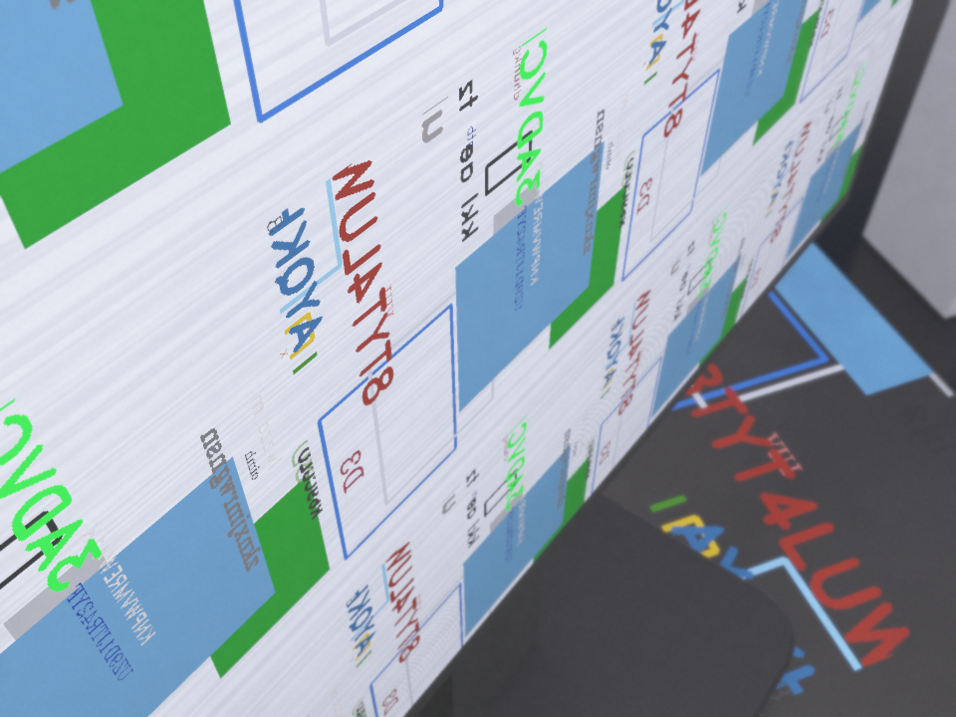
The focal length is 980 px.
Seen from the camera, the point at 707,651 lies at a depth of 16.4 in.
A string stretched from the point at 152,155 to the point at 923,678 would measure 16.2 in.
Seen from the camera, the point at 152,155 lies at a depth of 4.6 in.
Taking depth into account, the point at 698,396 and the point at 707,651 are 6.0 in apart.
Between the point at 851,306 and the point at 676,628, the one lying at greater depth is the point at 851,306.
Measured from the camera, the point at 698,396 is 20.6 in away.
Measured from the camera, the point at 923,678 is 16.4 in away.
